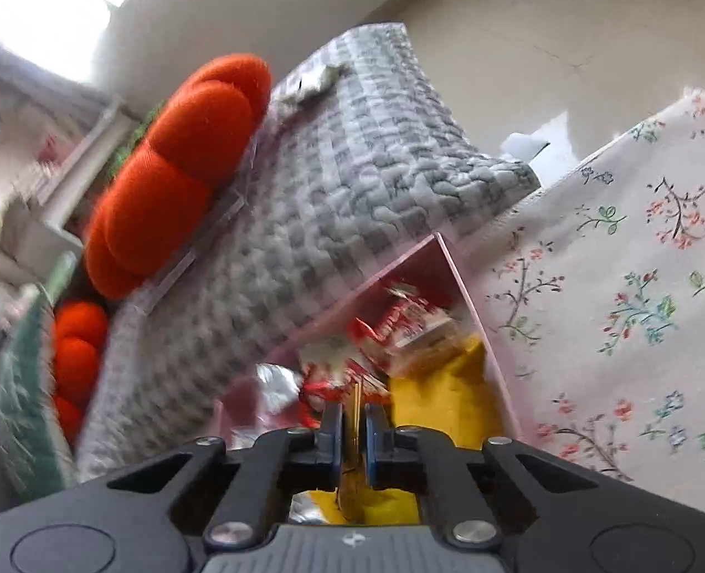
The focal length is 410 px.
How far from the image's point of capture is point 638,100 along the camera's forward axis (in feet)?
1.947

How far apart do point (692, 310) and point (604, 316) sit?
0.176 ft

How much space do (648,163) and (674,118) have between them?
0.052 m

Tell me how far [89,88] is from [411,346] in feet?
7.146

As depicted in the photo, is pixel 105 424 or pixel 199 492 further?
pixel 105 424

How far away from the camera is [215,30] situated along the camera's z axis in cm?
162.1

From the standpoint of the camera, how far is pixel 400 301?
10.58 inches

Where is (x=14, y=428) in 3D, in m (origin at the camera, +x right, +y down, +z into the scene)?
(-0.584, 0.230, 0.499)

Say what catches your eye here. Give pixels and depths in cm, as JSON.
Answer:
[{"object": "yellow packet", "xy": [438, 388], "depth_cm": 20.3}]

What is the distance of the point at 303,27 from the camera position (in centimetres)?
170.2

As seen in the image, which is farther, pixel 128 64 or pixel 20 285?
pixel 128 64

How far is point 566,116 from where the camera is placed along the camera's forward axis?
0.710 meters

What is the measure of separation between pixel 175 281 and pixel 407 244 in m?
0.332

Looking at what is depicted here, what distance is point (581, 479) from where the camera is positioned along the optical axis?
65 millimetres

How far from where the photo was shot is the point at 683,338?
0.525 feet

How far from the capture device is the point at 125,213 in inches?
15.33

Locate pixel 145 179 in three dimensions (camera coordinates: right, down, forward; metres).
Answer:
(-0.215, -0.115, 0.383)

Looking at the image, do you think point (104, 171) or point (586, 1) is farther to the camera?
point (104, 171)
